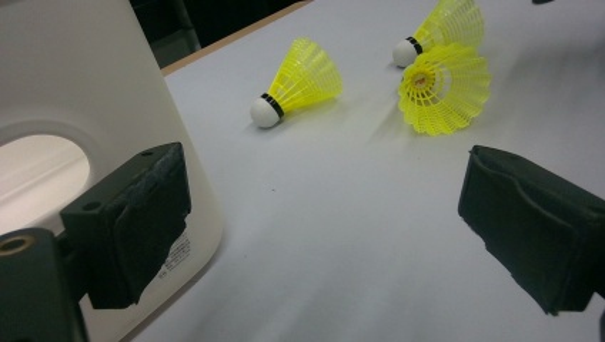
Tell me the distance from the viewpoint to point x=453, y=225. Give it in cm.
17.4 cm.
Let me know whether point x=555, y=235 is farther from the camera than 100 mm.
No.
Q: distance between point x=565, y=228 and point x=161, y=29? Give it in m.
1.979 m.
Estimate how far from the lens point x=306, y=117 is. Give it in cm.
28.7 cm.
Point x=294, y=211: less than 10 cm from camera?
No.
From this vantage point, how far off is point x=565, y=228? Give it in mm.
62 mm.
